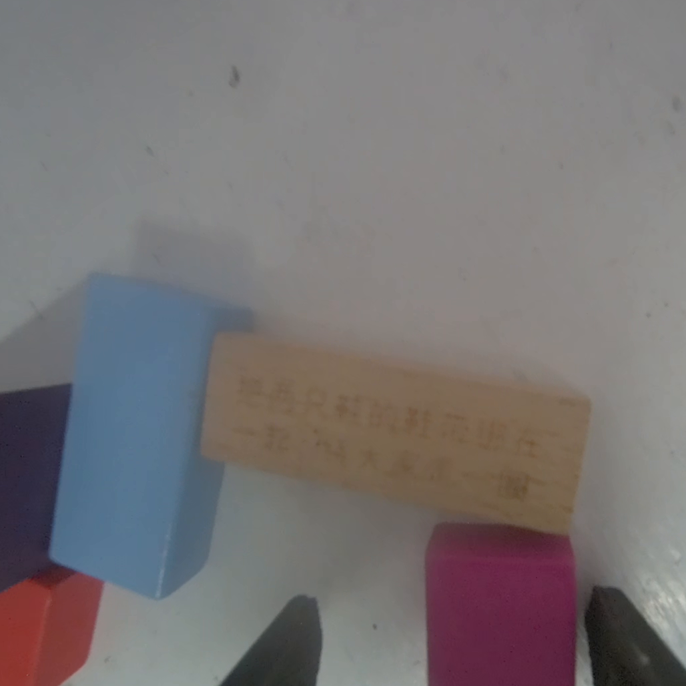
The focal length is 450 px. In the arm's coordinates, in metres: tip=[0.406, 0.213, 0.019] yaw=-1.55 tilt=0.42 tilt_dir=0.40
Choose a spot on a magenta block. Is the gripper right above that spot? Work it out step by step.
Magenta block: at (500, 623)
Going straight down, the gripper lands at: (422, 603)
Offset right in the image ≈ 0.015 m
Offset up in the image ≈ 0.007 m (as if seen from straight overhead; perspective puts the point's pixel below the landing spot)
Image right, in the arm's axes = (cos(yaw), sin(yaw)) = (cos(-1.55), sin(-1.55)) = (0.021, -1.000)
Image up, in the arm's axes = (-sin(yaw), cos(yaw)) = (1.000, 0.021)
Move = offset right × image right + offset up × image up = 0.015 × (0.021, -1.000) + 0.007 × (1.000, 0.021) = (0.007, -0.015) m
Goal = tip + move = (0.406, 0.213) + (0.007, -0.015) = (0.413, 0.198) m
Distance to move = √(0.007² + (-0.015)²) = 0.017 m
Lined up (within 0.02 m)? 0.017 < 0.02, so yes
